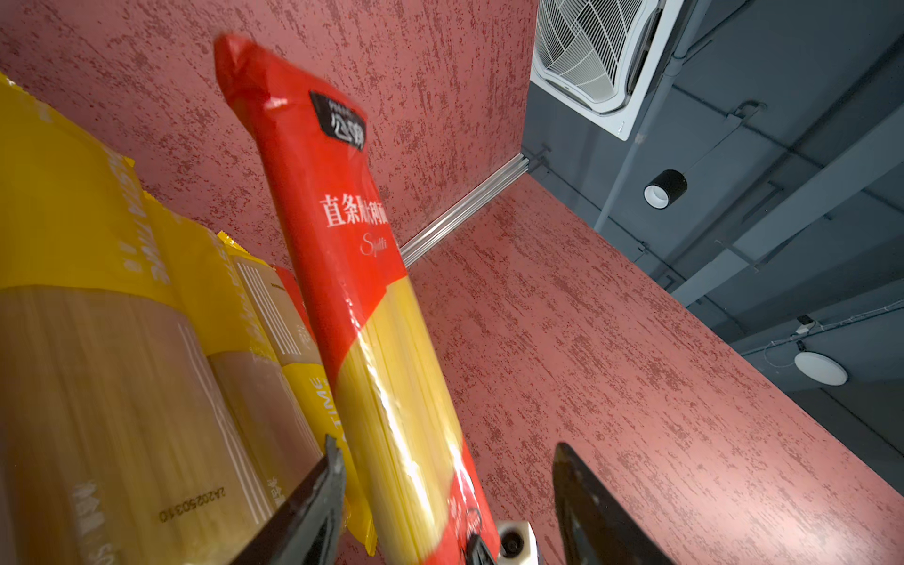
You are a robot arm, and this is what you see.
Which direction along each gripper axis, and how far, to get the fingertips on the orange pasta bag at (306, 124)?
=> 6.4 centimetres to the left / 8.2 centimetres up / 10.0 centimetres forward
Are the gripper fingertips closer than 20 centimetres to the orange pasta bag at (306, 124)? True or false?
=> true
